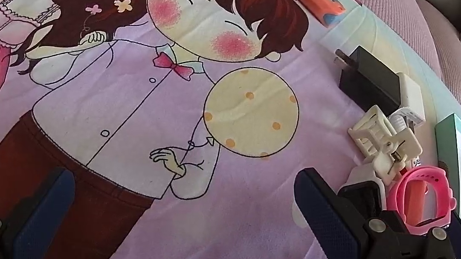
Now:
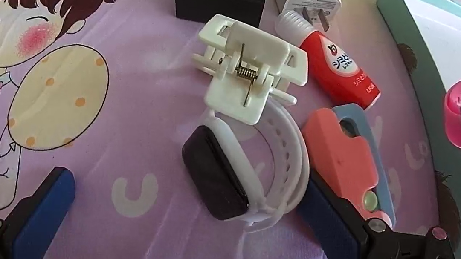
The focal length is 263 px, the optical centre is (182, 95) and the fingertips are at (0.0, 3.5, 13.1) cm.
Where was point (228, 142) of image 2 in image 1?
[382, 196]
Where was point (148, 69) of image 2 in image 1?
[323, 121]
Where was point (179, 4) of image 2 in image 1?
[344, 79]
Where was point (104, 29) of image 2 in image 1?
[296, 72]
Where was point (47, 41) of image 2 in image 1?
[247, 56]
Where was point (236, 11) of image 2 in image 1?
[383, 107]
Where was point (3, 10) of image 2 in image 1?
out of view
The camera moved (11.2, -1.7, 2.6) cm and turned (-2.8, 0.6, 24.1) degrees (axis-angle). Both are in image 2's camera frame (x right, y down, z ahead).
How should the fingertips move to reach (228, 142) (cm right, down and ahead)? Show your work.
In image 1: (382, 196)
Lens distortion: too large to triangulate
Depth ≈ 8.8 cm
Right of the camera = (x − centre x) × depth / focal length = (228 − 182) × 8.8 / 263 = 1.5 cm
Down from the camera = (y − centre y) × depth / focal length = (142 − 95) × 8.8 / 263 = 1.6 cm
Offset = (right, down, depth) − fingertips = (1.5, 1.6, 8.8) − (0.0, 3.5, 13.1) = (1.5, -1.9, -4.3) cm
Between the fingers? no
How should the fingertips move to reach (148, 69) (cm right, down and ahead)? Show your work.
In image 1: (323, 121)
Lens distortion: too large to triangulate
Depth ≈ 13.9 cm
Right of the camera = (x − centre x) × depth / focal length = (148 − 182) × 13.9 / 263 = -1.8 cm
Down from the camera = (y − centre y) × depth / focal length = (69 − 95) × 13.9 / 263 = -1.4 cm
Offset = (right, down, depth) − fingertips = (-1.8, -1.4, 13.9) − (0.0, 3.5, 13.1) = (-1.8, -4.9, 0.8) cm
Between the fingers? no
